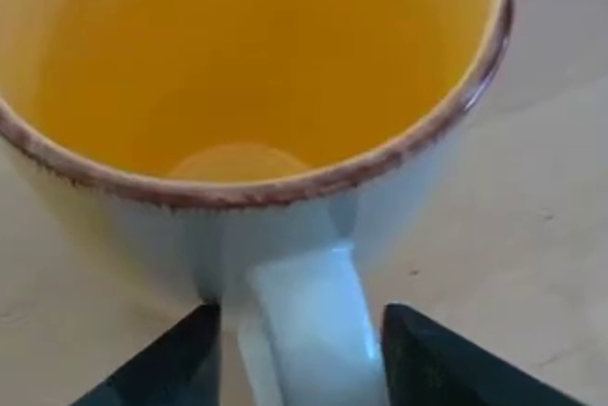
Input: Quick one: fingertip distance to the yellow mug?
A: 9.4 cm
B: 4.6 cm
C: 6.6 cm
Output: C: 6.6 cm
